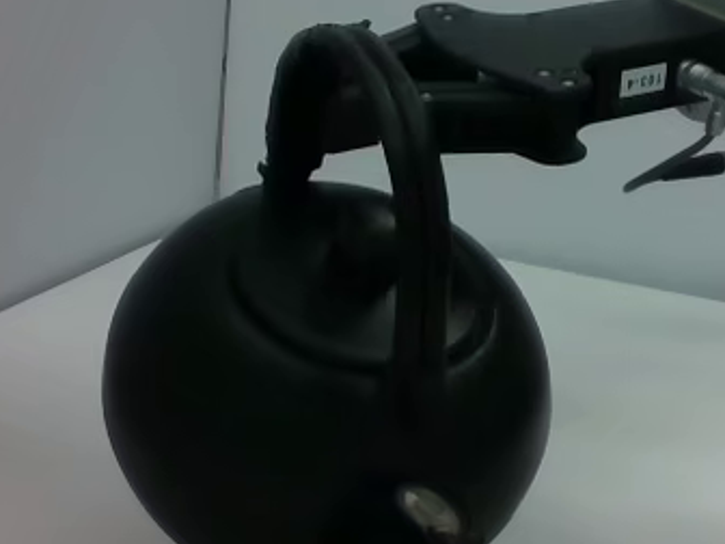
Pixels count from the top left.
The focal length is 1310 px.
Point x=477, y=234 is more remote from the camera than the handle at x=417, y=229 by 54.2 cm.
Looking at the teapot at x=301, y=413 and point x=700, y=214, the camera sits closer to the teapot at x=301, y=413.
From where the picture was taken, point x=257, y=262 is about 33.6 cm away.
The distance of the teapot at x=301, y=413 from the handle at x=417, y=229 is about 5.4 cm.
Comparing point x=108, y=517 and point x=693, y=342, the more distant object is point x=693, y=342.
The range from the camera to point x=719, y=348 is 70.2 cm.
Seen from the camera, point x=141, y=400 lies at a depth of 33.3 cm.
